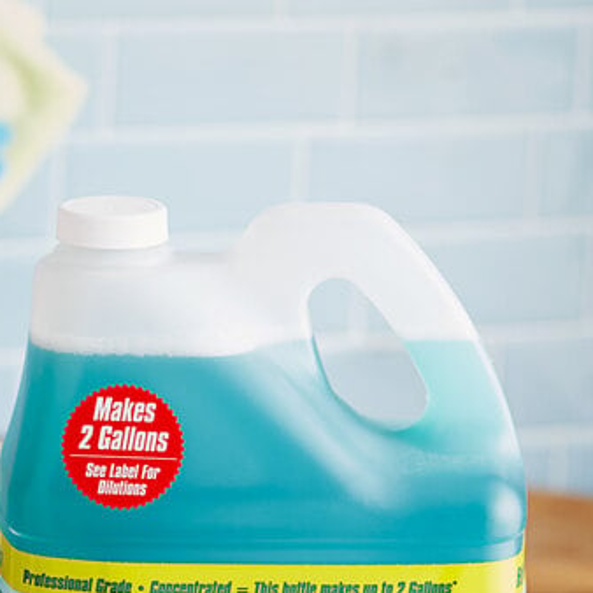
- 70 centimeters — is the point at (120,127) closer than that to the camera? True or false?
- false
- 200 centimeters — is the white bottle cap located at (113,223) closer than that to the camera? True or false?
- true
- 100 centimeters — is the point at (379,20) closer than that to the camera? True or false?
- false
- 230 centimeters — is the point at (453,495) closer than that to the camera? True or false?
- true
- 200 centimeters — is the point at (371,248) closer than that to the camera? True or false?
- true
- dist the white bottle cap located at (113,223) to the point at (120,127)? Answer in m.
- Approximately 0.648 meters.
